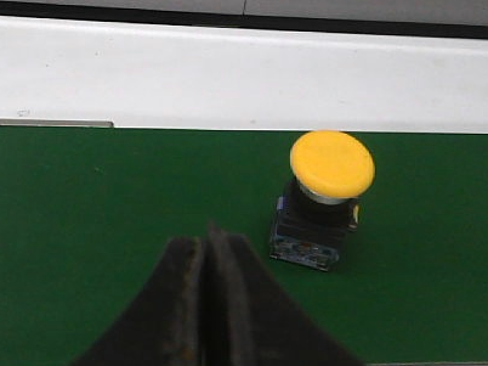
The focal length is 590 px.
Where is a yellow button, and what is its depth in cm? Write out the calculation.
Position in the image: (332, 164)
Endpoints: (291, 160), (374, 168)
Apparent size = sqrt((374 - 291)**2 + (168 - 160)**2) = 83 px
Real size ~ 3.7 cm
Depth = focal length * real size / apparent size = 590 * 3.7 / 83 = 26.3 cm
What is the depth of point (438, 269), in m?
0.32
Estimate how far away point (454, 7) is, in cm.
55.0
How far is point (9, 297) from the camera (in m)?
0.29
